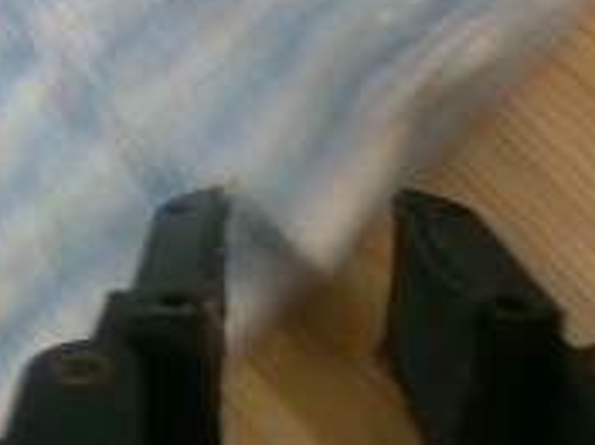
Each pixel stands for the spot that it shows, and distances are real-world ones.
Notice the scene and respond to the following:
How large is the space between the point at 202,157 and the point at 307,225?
27 millimetres

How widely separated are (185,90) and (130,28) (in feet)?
0.051

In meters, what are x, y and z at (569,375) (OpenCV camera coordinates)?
(0.025, 0.014, 0.071)

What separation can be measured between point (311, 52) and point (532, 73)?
0.040m

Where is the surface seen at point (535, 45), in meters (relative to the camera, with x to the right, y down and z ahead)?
(0.042, -0.031, 0.134)

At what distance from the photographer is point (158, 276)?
0.079m

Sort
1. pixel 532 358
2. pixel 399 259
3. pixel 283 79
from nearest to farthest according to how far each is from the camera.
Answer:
pixel 532 358, pixel 399 259, pixel 283 79

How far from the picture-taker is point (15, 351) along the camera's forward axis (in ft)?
0.404

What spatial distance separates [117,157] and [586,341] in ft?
0.279

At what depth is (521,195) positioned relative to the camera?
0.129m

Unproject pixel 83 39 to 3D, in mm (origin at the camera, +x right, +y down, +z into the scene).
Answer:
(-39, -34, 132)

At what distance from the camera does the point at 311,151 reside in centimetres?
11.2

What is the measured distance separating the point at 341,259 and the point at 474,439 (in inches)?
1.62

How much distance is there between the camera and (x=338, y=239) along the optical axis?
0.356ft

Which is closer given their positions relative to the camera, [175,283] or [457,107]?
[175,283]

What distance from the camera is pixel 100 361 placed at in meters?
0.070

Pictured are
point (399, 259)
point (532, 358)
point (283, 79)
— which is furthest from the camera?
point (283, 79)

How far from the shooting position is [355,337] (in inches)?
4.92

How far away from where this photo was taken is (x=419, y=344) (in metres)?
0.089

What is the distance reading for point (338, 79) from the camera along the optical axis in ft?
0.373

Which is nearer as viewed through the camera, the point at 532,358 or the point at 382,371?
the point at 532,358

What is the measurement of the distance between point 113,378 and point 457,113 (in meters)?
0.084

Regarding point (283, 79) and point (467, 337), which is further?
point (283, 79)
